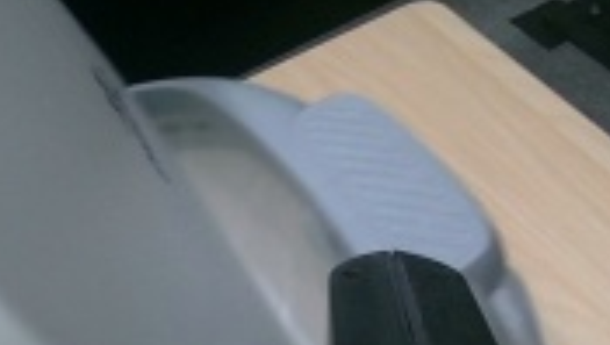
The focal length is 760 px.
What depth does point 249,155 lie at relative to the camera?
20.0cm

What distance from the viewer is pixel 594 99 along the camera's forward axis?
142.5 cm

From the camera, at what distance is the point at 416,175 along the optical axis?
0.565 ft

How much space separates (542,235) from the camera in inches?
18.01

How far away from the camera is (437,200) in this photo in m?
0.166

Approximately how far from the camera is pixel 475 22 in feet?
5.357

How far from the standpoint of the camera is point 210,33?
1494 mm

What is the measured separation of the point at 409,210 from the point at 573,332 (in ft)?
0.931

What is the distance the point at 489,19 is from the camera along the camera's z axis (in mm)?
1628

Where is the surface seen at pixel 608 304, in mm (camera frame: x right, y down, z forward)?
(170, 74, 415)

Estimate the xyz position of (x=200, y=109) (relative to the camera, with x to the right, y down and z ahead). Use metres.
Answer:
(-0.029, -0.017, 0.212)

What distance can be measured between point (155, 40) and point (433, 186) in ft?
4.392

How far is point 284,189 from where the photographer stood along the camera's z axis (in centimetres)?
18.6

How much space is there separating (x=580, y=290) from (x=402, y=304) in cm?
36.2

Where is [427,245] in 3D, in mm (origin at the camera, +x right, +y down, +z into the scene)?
(25, 16, 157)
